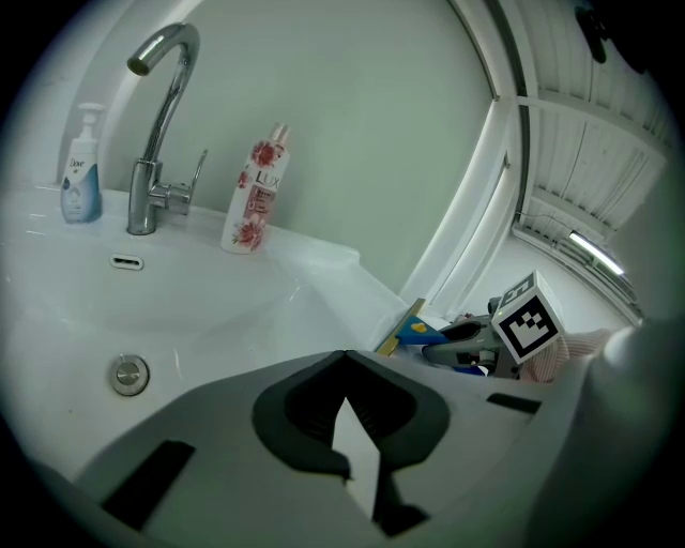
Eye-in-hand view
- pixel of the squeegee: column 412, row 328
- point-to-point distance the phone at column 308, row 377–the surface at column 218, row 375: not in the image
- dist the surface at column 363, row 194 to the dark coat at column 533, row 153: dark coat not found
